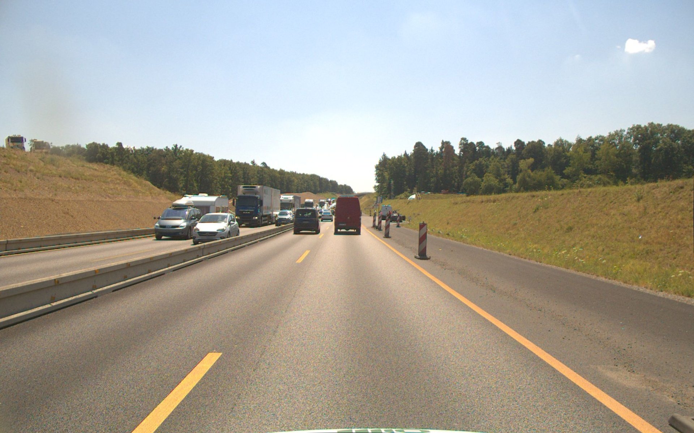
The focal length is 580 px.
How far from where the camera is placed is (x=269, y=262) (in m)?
18.4

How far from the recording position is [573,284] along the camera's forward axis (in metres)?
13.3

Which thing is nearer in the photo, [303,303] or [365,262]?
[303,303]

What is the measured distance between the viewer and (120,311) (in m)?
9.06

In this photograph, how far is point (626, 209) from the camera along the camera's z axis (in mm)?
25584

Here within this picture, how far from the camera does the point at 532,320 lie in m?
8.70

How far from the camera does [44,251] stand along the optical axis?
22581 millimetres

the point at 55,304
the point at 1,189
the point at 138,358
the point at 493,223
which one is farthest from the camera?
the point at 1,189

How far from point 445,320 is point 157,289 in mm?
6073

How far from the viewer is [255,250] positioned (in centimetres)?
2420

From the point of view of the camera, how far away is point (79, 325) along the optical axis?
8.14m

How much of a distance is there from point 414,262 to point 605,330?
1104 centimetres

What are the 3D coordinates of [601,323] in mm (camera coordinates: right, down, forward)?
(3623, 1538, 8506)

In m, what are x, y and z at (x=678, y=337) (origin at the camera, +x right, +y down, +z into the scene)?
(4.22, 1.54, 7.57)

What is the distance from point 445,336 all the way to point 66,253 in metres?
18.9

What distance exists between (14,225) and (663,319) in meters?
66.6

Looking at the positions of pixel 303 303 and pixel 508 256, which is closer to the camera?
pixel 303 303

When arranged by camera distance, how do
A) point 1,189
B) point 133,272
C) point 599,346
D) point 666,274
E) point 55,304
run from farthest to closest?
point 1,189, point 666,274, point 133,272, point 55,304, point 599,346

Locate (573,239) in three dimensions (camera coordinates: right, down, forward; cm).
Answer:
(1023, 115, 2707)

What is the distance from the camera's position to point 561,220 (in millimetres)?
31487

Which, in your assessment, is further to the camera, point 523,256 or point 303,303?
point 523,256

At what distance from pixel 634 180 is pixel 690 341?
26.7 m

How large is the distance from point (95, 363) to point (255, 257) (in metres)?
13.9
